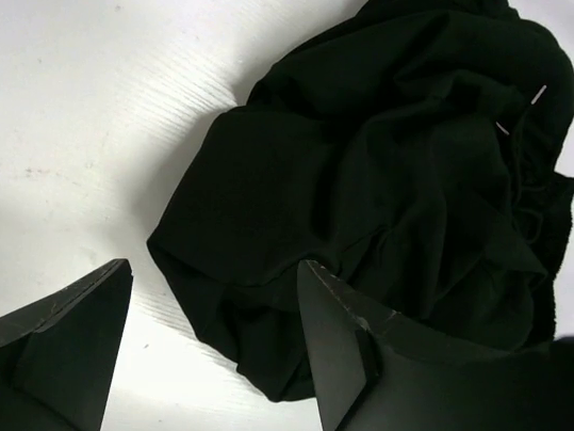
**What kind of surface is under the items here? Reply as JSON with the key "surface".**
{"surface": "white or pale flat surface"}

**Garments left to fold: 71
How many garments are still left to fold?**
There are 71 garments left to fold.

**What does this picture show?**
A crumpled piece of black fabric lies on a pale surface, with the dark fingers of a gripper reaching in from the bottom edge.

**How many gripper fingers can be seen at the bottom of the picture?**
Two gripper fingers

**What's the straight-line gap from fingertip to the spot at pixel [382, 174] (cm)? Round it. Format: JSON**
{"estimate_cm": 19}

